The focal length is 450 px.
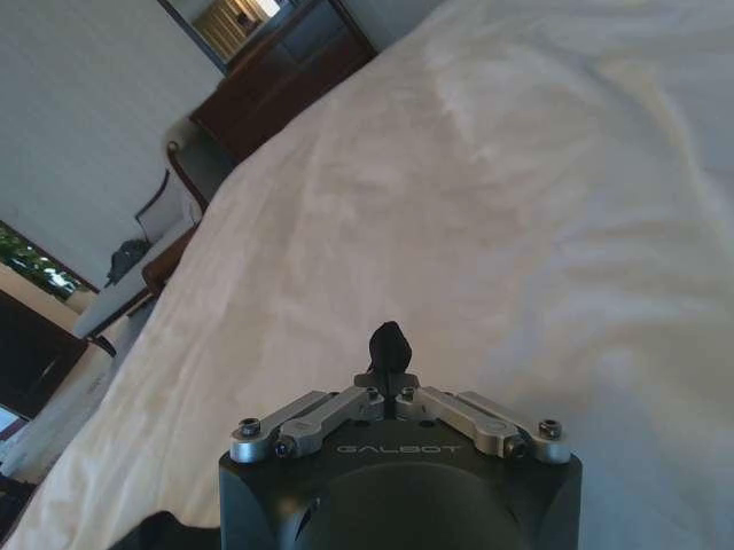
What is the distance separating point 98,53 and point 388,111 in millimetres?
3189

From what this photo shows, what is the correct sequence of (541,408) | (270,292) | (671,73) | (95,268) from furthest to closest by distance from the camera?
(95,268), (270,292), (671,73), (541,408)

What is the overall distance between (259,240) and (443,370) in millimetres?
494

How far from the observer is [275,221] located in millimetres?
755

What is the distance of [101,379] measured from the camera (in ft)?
11.157

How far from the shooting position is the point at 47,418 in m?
3.666

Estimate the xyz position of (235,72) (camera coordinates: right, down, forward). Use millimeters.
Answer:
(-754, -1248, 2687)

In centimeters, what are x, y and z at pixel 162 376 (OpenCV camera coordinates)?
(-27.3, 13.3, 61.6)

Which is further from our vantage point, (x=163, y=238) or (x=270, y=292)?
(x=163, y=238)

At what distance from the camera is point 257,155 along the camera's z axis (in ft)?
4.650

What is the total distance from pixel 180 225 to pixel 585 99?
329.1cm

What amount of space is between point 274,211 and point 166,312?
294 mm

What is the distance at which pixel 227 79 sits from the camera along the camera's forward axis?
2710 millimetres

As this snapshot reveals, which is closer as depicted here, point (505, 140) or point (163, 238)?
point (505, 140)

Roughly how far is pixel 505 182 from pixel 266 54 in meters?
2.654

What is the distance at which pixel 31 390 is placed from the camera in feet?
13.541

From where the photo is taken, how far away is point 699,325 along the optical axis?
21.0cm

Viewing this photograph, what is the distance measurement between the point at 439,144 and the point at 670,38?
0.763 ft

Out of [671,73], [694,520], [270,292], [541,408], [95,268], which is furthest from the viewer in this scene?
[95,268]

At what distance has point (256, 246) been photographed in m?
0.714

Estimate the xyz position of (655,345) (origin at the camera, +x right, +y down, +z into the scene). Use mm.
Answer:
(145, 32, 219)

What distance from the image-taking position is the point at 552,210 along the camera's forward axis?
1.079 ft

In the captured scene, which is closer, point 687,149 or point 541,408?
point 541,408
